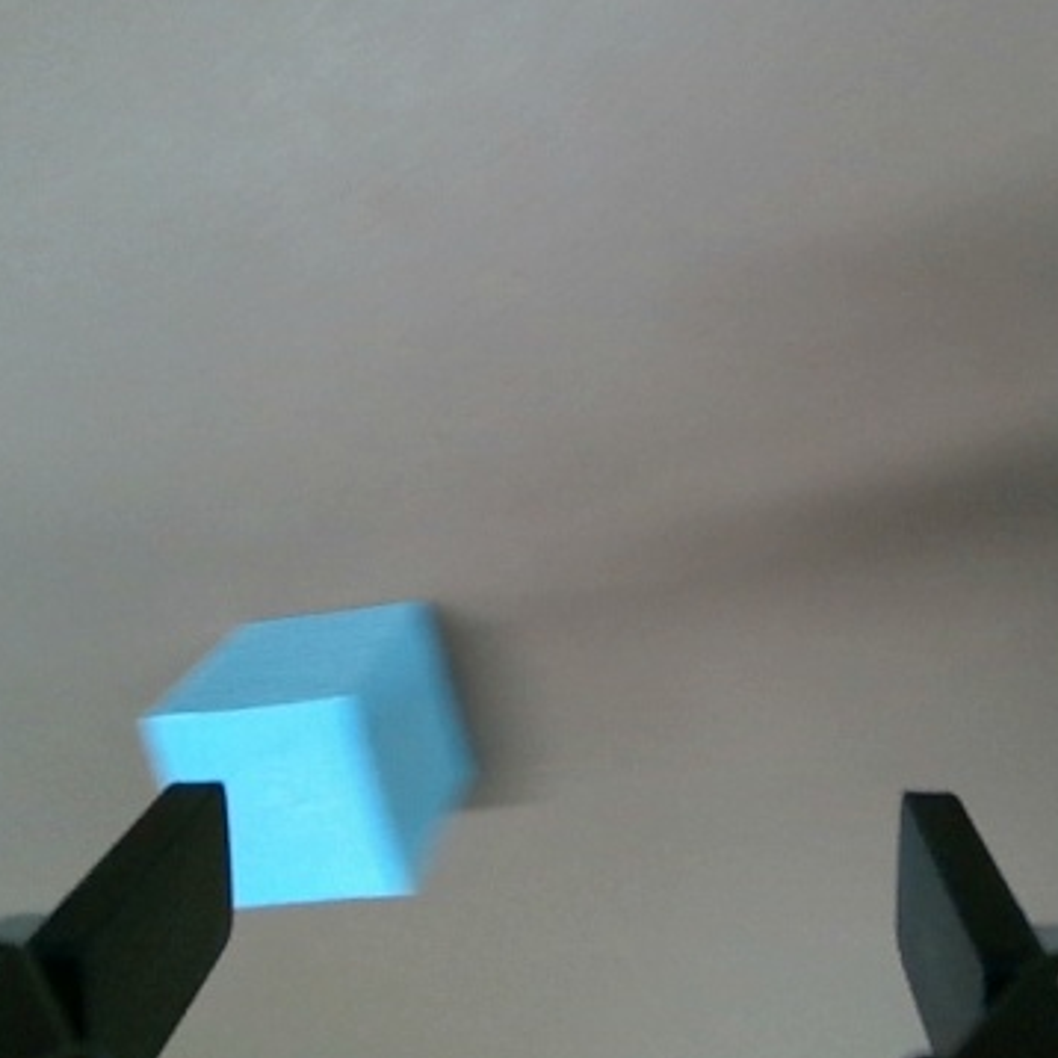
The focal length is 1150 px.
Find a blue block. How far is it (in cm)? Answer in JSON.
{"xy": [317, 716], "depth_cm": 27.8}
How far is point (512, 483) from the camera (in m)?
0.33
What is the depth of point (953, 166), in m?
0.29
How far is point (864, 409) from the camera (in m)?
0.31
